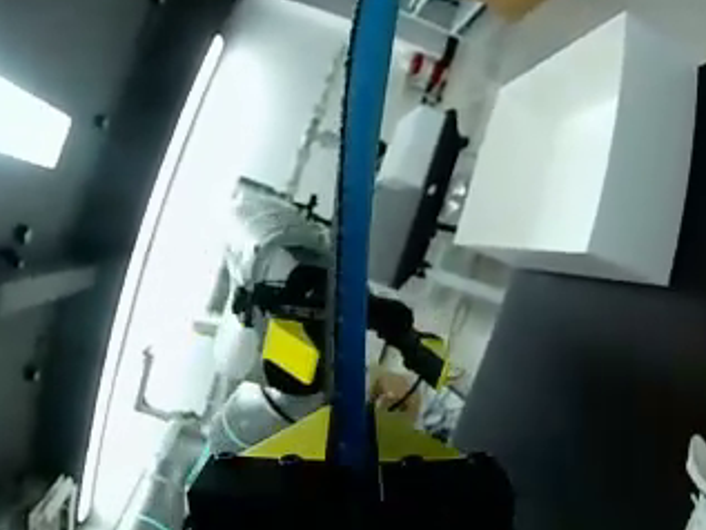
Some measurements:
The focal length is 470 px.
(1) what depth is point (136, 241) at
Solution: 14.9 ft.
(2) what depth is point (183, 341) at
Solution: 15.4 ft.
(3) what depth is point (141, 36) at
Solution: 13.8 ft.
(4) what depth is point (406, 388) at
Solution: 9.8 ft.
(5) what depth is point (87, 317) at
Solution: 15.1 ft.
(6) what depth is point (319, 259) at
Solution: 1.3 ft.
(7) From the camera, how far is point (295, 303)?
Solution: 1.1 ft.
